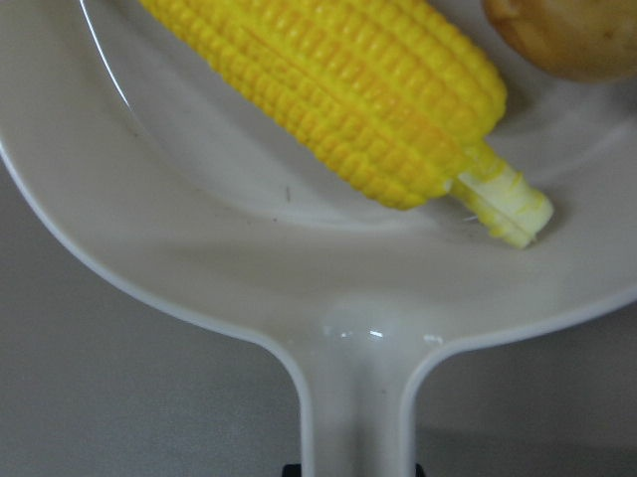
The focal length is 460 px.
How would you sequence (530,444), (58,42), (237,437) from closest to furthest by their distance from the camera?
1. (58,42)
2. (530,444)
3. (237,437)

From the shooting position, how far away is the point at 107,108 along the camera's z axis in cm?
17.6

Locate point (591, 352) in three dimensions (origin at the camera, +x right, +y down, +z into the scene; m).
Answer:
(0.102, 0.042, 0.173)

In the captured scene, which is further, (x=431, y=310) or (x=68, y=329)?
(x=68, y=329)

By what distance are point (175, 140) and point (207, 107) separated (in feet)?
0.062

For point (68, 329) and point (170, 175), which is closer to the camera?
point (170, 175)

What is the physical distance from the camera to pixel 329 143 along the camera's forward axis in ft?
0.477

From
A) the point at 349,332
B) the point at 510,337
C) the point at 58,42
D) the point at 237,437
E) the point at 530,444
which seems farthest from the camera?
the point at 237,437

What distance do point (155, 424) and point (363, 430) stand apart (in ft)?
0.477

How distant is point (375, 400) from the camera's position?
0.459ft

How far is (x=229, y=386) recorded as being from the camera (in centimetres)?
22.0

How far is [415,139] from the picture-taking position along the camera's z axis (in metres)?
0.125

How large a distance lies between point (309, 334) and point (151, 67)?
0.116 metres

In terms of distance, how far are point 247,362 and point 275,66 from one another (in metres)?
0.132

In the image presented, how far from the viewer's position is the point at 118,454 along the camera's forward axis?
0.826 feet

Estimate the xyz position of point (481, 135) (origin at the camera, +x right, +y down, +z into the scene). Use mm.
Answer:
(44, -29, 126)

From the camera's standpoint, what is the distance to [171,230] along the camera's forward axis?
16.3 centimetres

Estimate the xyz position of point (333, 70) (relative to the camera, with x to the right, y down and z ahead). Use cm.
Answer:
(0.4, -5.1, 13.6)

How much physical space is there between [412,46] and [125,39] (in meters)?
0.109

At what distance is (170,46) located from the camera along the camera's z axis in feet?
0.556

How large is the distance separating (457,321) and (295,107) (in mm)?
81

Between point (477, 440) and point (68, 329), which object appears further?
point (68, 329)

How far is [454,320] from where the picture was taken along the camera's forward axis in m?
0.131
